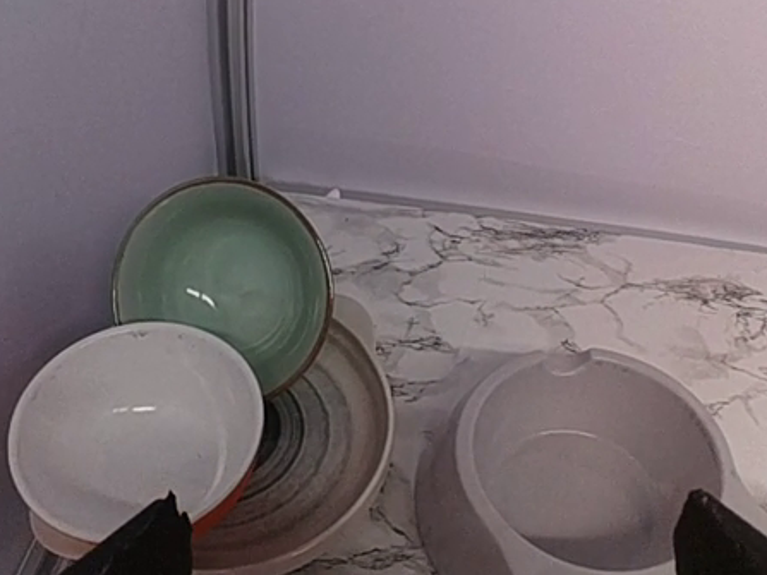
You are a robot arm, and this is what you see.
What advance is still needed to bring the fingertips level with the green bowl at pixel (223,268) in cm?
21.0
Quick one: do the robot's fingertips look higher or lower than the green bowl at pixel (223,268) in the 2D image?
lower
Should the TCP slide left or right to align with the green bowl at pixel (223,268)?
left
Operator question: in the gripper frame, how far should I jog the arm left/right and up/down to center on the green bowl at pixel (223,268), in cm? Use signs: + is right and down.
-11.4, 5.8
